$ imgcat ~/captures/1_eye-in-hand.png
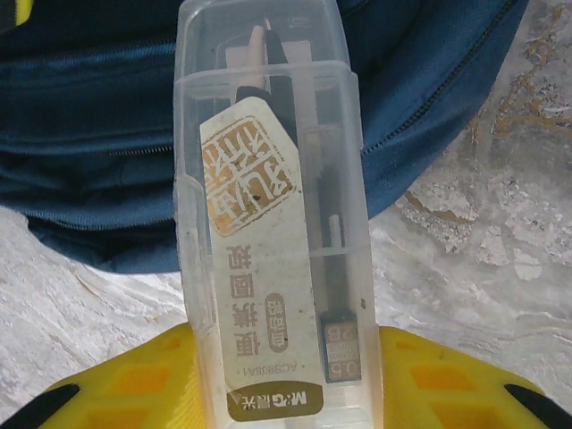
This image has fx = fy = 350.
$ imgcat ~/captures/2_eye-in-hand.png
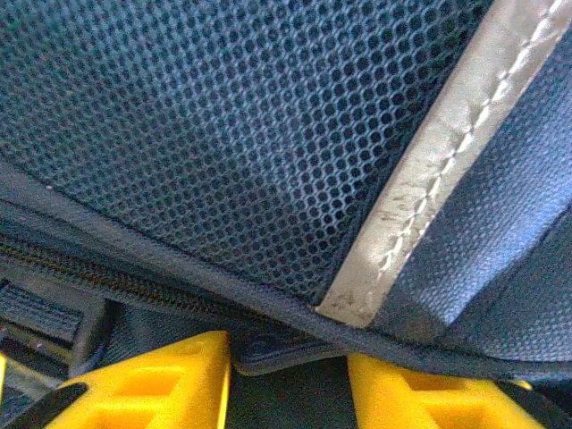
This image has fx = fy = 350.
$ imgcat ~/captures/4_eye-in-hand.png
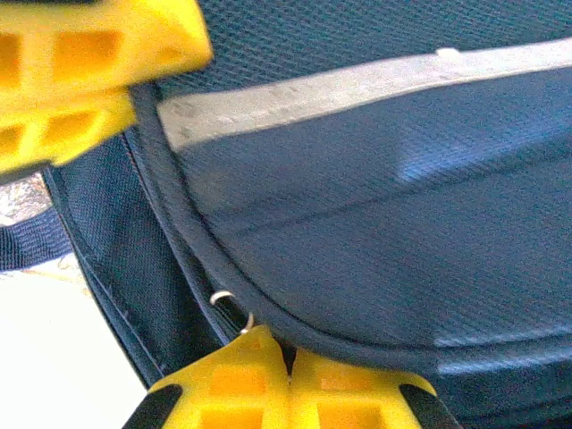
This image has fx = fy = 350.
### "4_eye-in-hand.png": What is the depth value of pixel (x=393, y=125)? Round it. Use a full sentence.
Pixel (x=393, y=125) appears at a camera distance of 7 centimetres.

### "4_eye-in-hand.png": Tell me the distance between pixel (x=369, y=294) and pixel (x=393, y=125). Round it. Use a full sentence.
From pixel (x=369, y=294) to pixel (x=393, y=125) it is 3 centimetres.

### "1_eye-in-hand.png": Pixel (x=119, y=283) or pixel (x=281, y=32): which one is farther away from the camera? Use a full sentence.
For pixel (x=119, y=283) versus pixel (x=281, y=32), the deeper object is pixel (x=119, y=283).

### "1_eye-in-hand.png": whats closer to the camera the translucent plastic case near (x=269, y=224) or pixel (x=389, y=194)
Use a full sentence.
Between the translucent plastic case near (x=269, y=224) and pixel (x=389, y=194), the one that comes first in depth is the translucent plastic case near (x=269, y=224).

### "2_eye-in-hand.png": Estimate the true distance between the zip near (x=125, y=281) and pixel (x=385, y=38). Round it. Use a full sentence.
The straight-line distance between the zip near (x=125, y=281) and pixel (x=385, y=38) is 8 centimetres.

